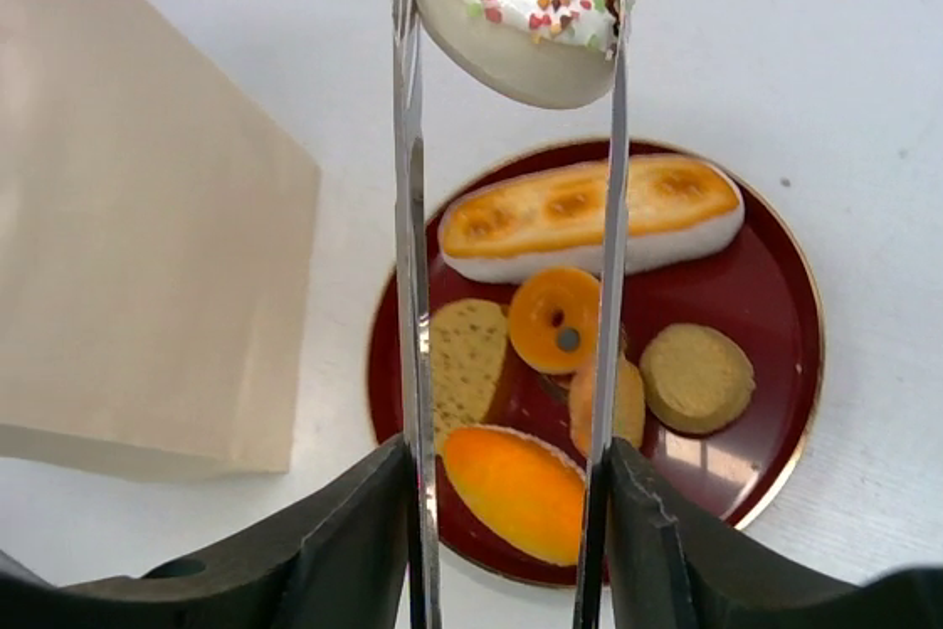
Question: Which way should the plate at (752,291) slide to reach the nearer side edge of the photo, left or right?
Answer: right

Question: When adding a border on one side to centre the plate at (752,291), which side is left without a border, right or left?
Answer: left

